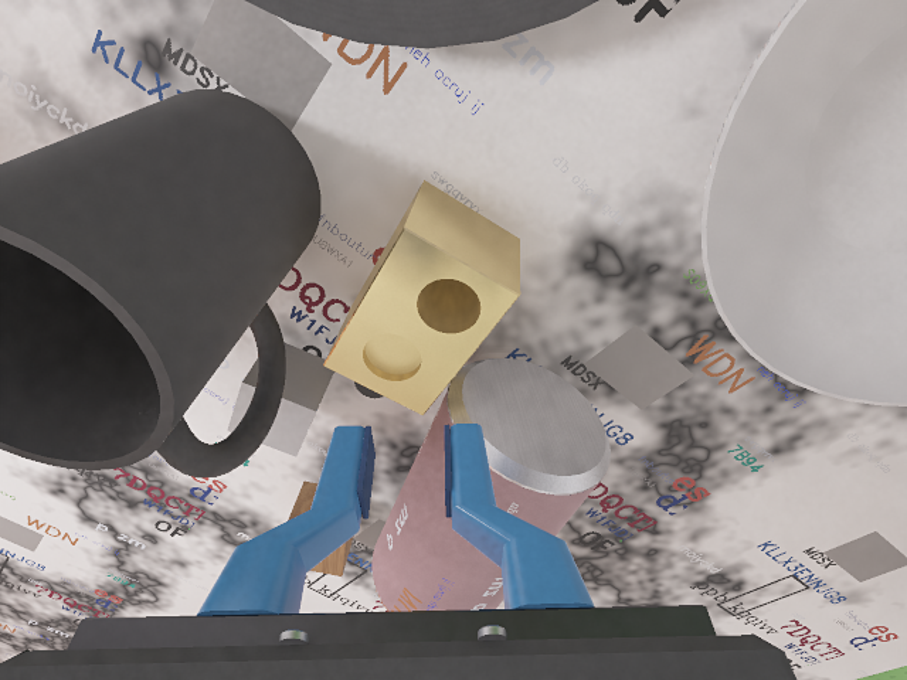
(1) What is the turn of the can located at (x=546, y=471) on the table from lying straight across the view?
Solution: 71 degrees
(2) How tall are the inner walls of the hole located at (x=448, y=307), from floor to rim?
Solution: 3 centimetres
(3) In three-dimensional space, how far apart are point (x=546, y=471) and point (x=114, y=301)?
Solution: 13 centimetres
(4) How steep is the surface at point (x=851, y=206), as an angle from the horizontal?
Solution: 0 degrees
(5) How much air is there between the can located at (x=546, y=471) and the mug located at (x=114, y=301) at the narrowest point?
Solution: 6 centimetres
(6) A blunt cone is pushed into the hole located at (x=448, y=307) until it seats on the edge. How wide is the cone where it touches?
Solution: 2 centimetres
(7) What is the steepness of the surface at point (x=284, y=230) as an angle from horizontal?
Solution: 90 degrees
